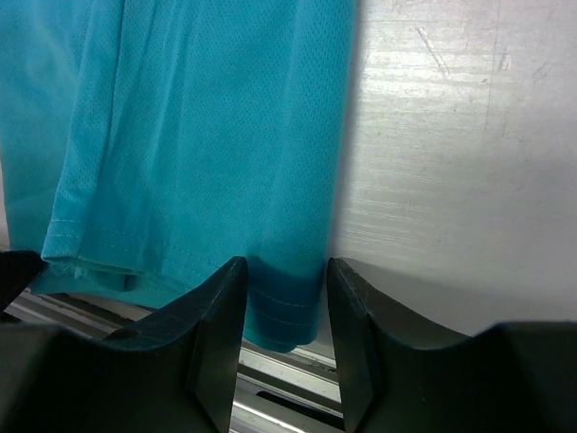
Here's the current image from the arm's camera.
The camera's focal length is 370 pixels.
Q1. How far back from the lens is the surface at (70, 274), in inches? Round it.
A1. 8

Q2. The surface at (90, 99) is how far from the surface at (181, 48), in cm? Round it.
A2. 5

